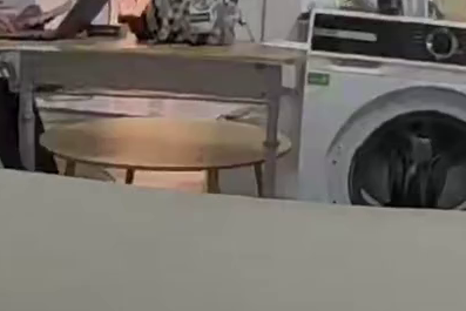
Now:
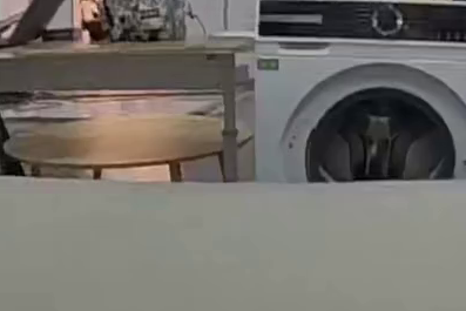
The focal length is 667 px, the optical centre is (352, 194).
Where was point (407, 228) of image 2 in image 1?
[465, 262]
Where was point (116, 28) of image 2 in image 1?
[164, 30]
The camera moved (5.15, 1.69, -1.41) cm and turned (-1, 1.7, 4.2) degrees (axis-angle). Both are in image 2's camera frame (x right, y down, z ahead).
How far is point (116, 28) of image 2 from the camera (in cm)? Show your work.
In image 1: (164, 30)
Lens distortion: too large to triangulate
Depth ≈ 167.8 cm
